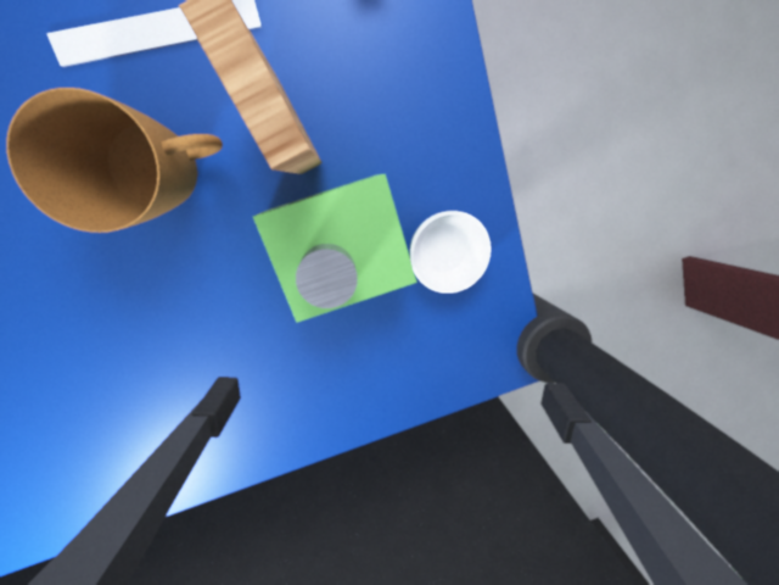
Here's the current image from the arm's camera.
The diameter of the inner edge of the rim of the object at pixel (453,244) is 8.0cm.
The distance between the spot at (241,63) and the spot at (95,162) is 23.9cm.
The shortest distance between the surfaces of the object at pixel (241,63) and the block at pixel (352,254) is 2.3cm.
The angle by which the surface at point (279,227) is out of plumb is 90°.
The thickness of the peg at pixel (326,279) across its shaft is 5.1cm.
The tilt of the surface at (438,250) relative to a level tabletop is 0°.
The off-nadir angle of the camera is 18°.
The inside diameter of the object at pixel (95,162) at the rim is 9.3cm.
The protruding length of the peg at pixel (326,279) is 2.9cm.
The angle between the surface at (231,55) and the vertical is 90°.
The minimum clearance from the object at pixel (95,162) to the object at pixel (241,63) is 4.2cm.
